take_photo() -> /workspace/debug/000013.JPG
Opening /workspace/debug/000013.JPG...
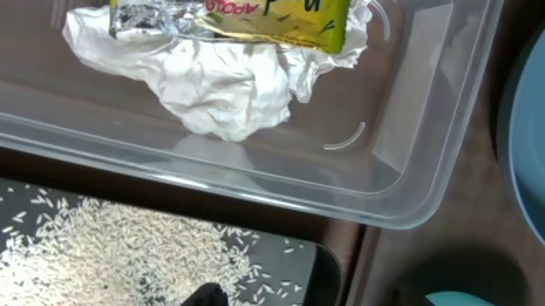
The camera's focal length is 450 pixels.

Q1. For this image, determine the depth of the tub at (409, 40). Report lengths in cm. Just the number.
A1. 26.9

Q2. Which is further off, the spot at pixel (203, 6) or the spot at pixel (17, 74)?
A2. spot at pixel (17, 74)

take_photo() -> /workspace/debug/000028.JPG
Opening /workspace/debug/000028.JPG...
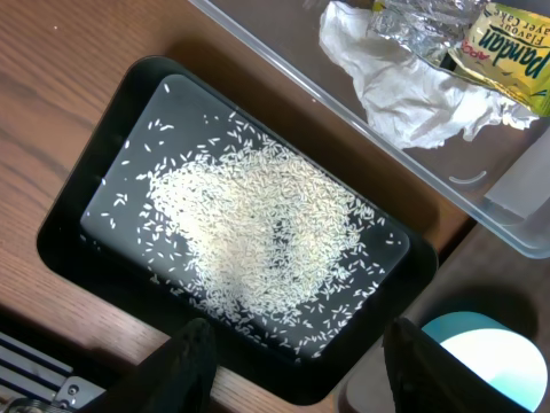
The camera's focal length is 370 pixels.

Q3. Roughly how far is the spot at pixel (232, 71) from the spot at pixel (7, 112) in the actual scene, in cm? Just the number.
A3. 18.0

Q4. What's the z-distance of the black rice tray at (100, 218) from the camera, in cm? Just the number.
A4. 32.2

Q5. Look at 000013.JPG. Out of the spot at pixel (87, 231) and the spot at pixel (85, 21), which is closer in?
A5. spot at pixel (85, 21)

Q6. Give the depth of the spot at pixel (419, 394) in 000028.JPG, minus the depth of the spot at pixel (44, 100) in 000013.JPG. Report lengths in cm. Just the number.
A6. -21.1

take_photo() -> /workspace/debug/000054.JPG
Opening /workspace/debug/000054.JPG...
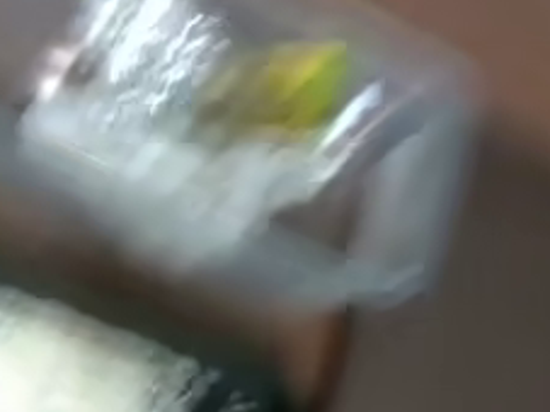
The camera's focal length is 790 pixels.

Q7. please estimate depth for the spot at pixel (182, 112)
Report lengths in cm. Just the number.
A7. 39.3

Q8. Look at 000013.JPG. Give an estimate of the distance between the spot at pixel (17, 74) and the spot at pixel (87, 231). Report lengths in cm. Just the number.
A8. 10.4

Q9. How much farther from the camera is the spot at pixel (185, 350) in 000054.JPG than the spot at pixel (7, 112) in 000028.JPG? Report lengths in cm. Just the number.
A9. 10.5

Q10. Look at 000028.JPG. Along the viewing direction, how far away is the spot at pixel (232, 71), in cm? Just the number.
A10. 28.8

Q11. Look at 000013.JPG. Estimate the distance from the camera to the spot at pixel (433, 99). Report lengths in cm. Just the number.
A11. 21.9

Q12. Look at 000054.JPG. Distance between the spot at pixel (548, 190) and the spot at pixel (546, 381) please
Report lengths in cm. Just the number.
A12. 12.4

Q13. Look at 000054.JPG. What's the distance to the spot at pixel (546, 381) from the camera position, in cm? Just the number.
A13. 46.8

